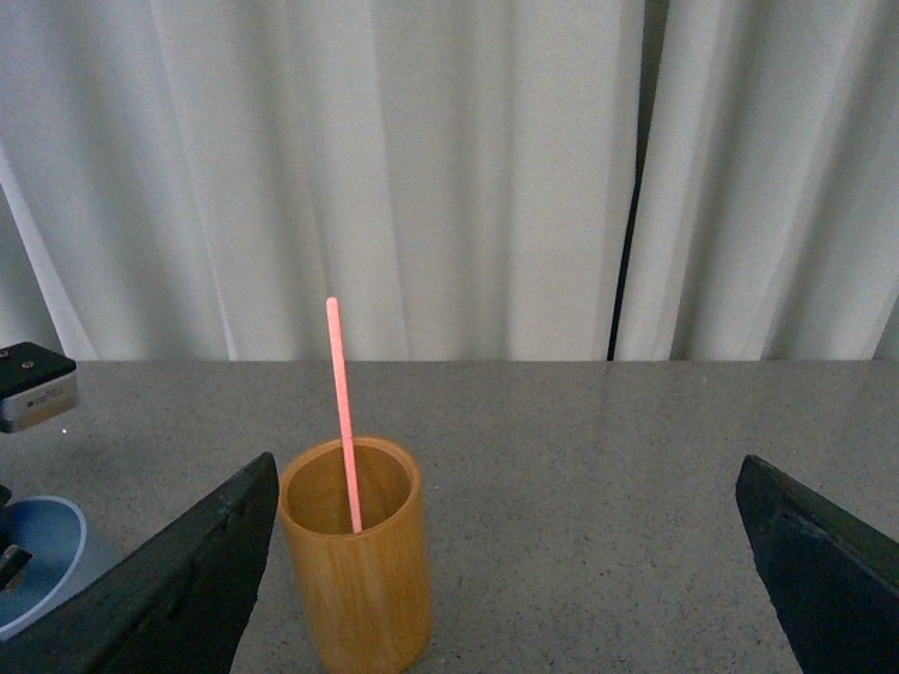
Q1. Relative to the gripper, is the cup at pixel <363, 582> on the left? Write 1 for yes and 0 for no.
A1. 1

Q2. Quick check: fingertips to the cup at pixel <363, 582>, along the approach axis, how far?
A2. Close to 0.110 m.

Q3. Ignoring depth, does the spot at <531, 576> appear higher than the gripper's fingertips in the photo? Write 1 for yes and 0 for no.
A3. 0.

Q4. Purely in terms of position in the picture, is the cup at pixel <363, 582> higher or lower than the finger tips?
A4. In the picture, the cup at pixel <363, 582> appears lower than the finger tips.

